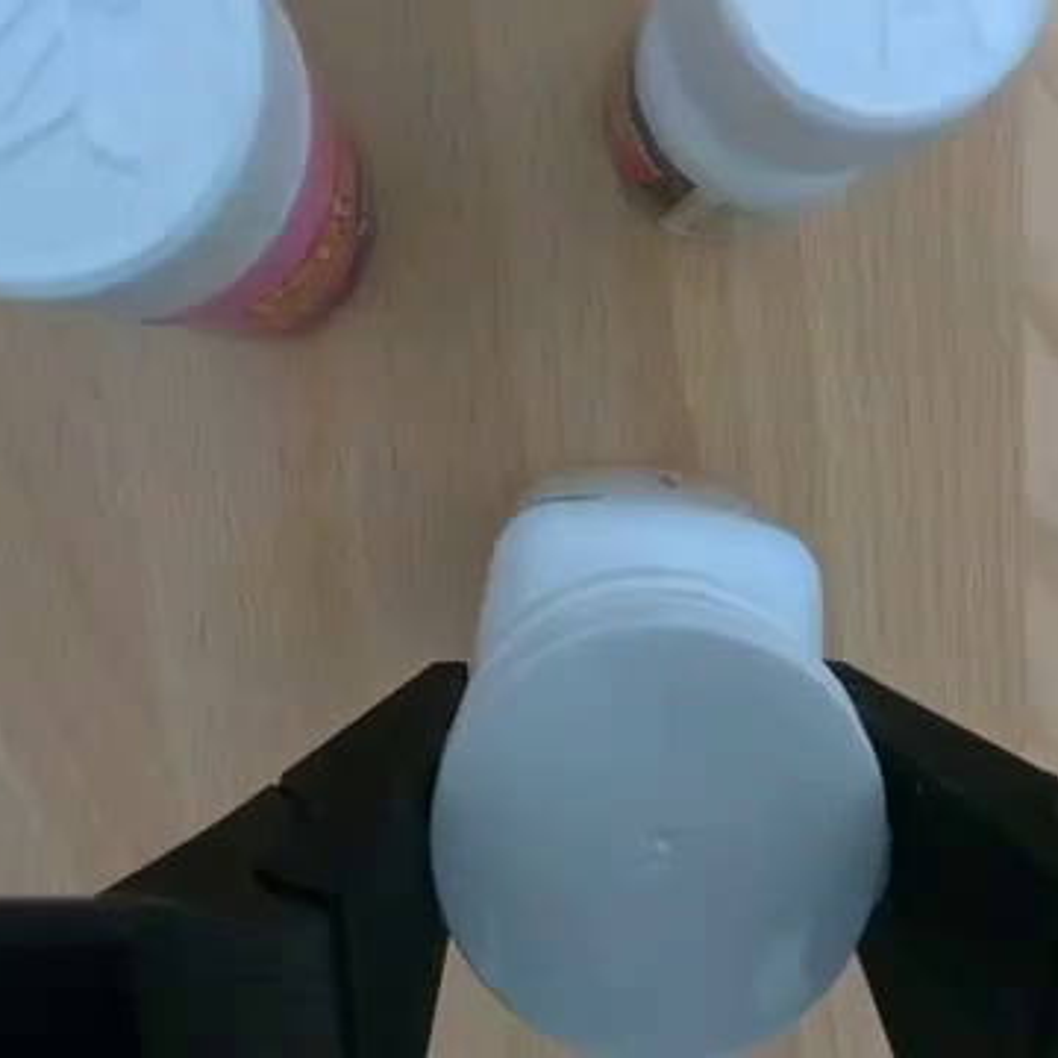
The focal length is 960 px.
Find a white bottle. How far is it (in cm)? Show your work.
Location: (665, 839)
Edges: (442, 764), (877, 764)
Apparent size = 877 - 442 = 435 px
Physical size ≈ 3.6 cm
Distance = focal length * physical size / apparent size = 960 * 3.6 / 435 = 7.9 cm
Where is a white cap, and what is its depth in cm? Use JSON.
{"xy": [57, 145], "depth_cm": 7.1}
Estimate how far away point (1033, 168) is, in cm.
19.8
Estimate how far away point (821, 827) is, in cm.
7.9
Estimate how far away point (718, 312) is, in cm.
15.5
